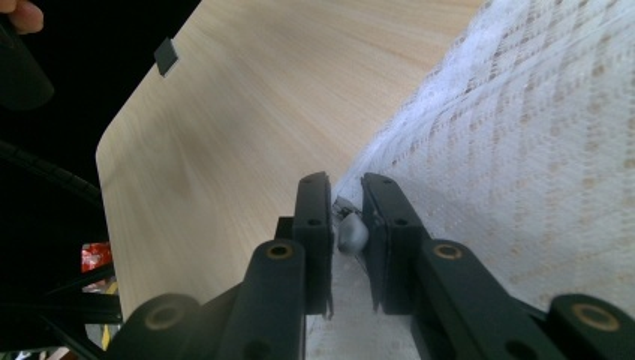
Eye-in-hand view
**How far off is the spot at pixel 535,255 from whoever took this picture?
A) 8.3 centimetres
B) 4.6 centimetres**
A)

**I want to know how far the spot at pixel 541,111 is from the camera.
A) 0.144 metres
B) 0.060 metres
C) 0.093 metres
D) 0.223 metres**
C)

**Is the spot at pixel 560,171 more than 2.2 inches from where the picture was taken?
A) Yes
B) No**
A)

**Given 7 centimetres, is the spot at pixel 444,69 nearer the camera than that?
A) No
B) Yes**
A)

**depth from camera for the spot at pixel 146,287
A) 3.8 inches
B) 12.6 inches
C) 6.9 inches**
C)

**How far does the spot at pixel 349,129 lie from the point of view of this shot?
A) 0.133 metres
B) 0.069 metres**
A)

